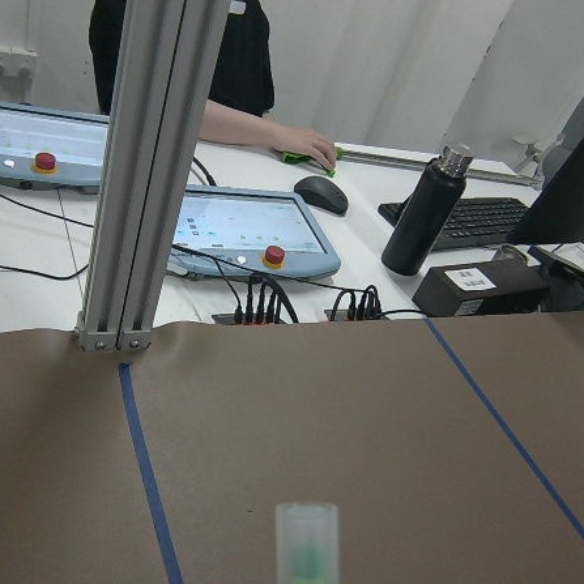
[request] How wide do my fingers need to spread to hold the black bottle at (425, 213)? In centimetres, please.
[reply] 6.5 centimetres
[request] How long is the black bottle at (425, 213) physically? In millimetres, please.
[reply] 231 millimetres
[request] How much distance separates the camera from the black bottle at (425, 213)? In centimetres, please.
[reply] 97.7 centimetres
